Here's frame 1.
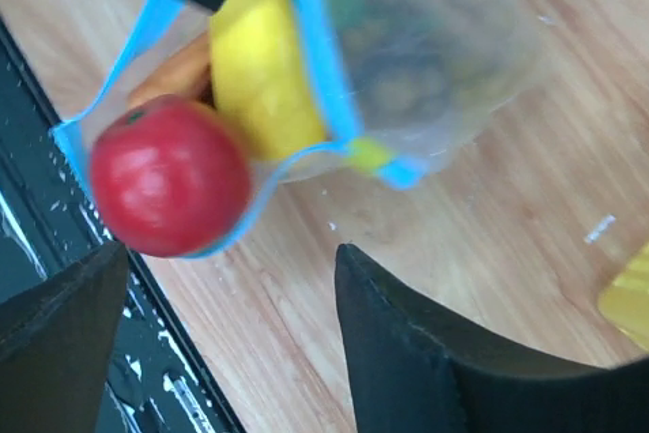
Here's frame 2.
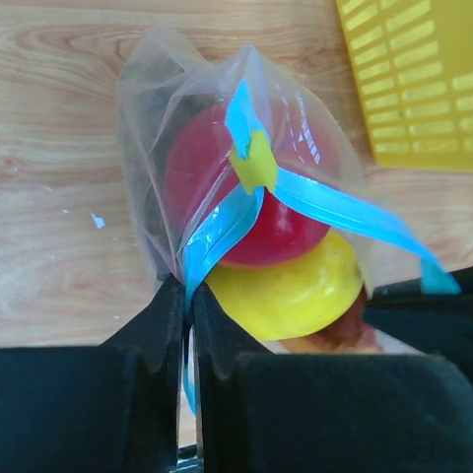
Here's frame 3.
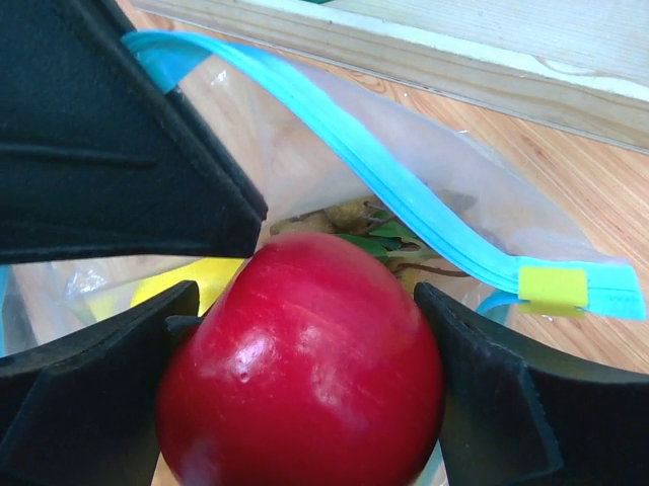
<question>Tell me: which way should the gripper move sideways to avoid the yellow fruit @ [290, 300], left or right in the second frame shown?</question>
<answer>left</answer>
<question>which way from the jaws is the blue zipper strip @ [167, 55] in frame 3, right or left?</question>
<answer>left</answer>
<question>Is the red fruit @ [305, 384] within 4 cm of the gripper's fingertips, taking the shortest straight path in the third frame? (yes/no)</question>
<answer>no</answer>
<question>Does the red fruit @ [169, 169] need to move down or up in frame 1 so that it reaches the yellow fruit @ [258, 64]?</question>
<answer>up</answer>
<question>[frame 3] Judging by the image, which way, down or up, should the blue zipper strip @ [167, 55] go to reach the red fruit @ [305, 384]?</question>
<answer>down</answer>
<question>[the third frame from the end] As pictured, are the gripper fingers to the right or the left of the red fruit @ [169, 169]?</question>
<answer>right</answer>
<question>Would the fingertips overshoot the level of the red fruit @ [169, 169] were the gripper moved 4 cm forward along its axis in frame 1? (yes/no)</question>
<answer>no</answer>
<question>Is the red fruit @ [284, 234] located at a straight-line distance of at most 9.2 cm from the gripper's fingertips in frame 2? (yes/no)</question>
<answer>yes</answer>
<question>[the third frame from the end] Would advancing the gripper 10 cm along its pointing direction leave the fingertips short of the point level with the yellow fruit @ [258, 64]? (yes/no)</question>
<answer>yes</answer>
